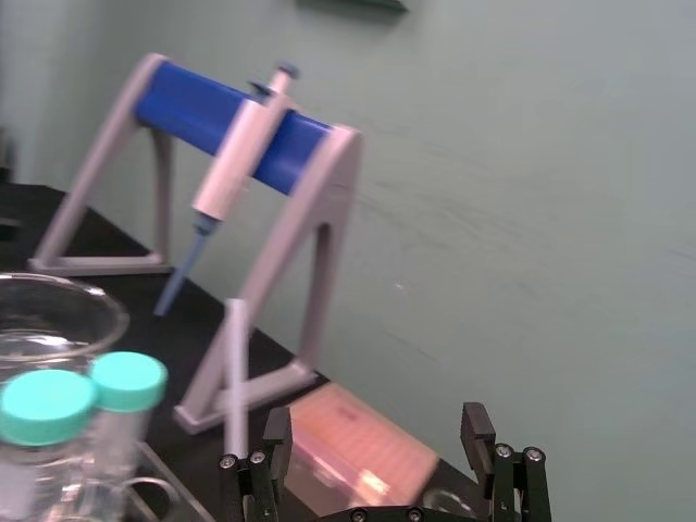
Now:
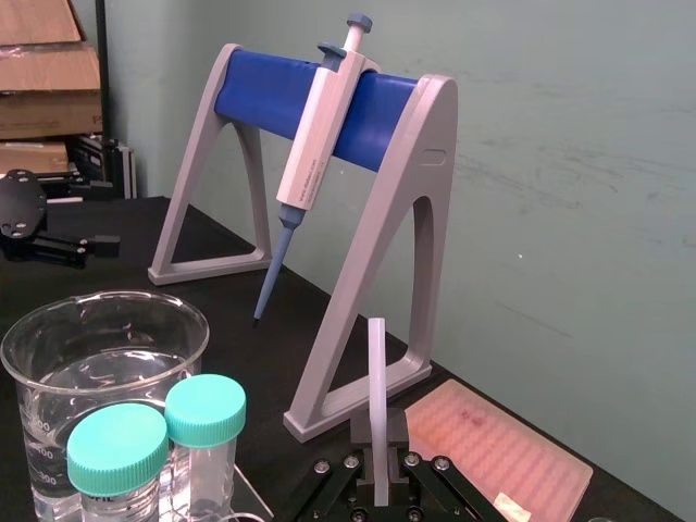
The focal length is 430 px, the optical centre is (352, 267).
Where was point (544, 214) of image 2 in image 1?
[422, 252]
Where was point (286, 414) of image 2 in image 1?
[177, 408]
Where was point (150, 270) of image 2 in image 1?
[33, 261]
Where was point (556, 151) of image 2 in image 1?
[436, 200]
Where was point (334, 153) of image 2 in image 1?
[254, 175]
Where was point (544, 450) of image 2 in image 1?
[403, 441]
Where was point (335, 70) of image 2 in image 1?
[263, 104]
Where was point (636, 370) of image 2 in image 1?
[483, 389]
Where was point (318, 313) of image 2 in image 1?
[212, 321]
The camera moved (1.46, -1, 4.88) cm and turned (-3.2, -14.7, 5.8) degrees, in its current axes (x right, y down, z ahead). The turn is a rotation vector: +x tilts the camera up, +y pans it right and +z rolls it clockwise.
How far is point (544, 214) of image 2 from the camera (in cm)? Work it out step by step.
Match in image 1: (422, 252)
Lens distortion: small
Without the rotation = (422, 252) rotated by (3.2, 14.7, -5.8) degrees = (540, 212)
Disparity in x = 540 - 544 = -4 px, too small to triangulate
Estimated depth: about 61.5 cm
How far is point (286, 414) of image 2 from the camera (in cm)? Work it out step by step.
Match in image 1: (177, 408)
Lens distortion: small
Without the rotation = (177, 408) rotated by (3.2, 14.7, -5.8) degrees = (310, 384)
Disparity in y = 384 - 414 = -30 px
Pixels from centre = 384 - 267 = 117 px
Depth = (focal length * move down - pixels from centre * move ahead) / disparity = (430 * (-1) - 117 * 4.88) / (-30) = (-430 - 570.96) / (-30) = -1000.96 / (-30) = 33.4 cm
